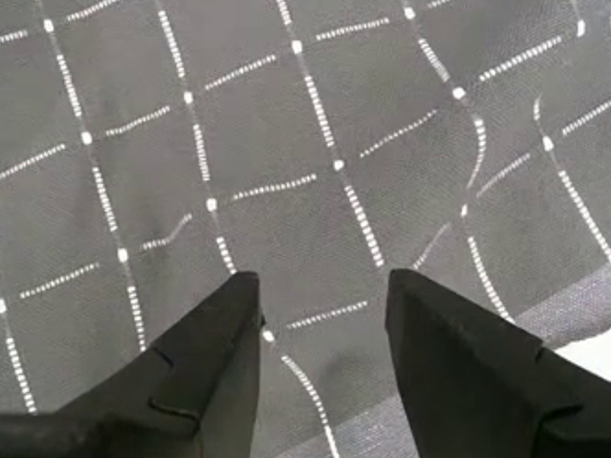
Prompt: Tell me the distance between the camera and the checked cloth at (216, 85). A rough figure will do. Tell me briefly.
Response: About 18 cm.

Prompt: For the log: distance between the spot at pixel (199, 45) and the spot at pixel (416, 221)? A rough figure will do. Answer in a sentence.
Response: My estimate is 8 cm.

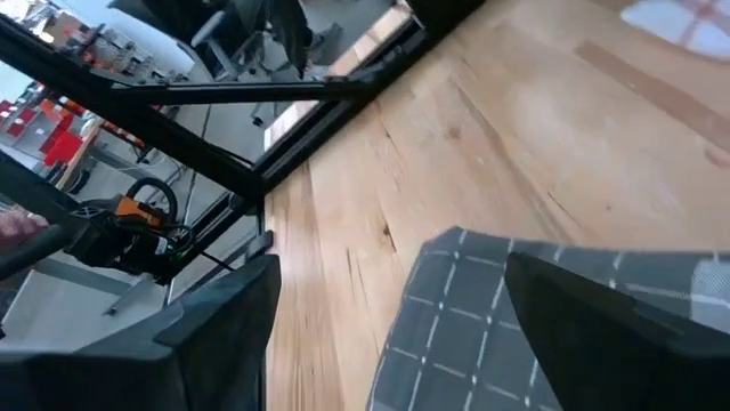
Prompt: Tell me the distance between the camera and the grey cloth at (478, 319). A rough figure will do. Tell me briefly.
Response: About 23 cm.

Prompt: For the log: distance between the spot at pixel (207, 95) and the grey cloth at (478, 319)? A rough figure will do. Answer in a sentence.
Response: My estimate is 40 cm.

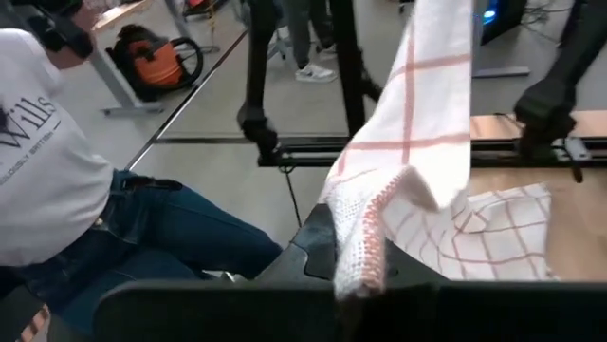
Prompt: Tell me the distance between the camera and the knitted hem at (365, 237). A rough figure will do. Tell me briefly.
Response: About 8 cm.

Prompt: For the log: distance between the knitted hem at (365, 237) and the spot at pixel (151, 147)? A rough figure will do. Answer in a sentence.
Response: My estimate is 266 cm.

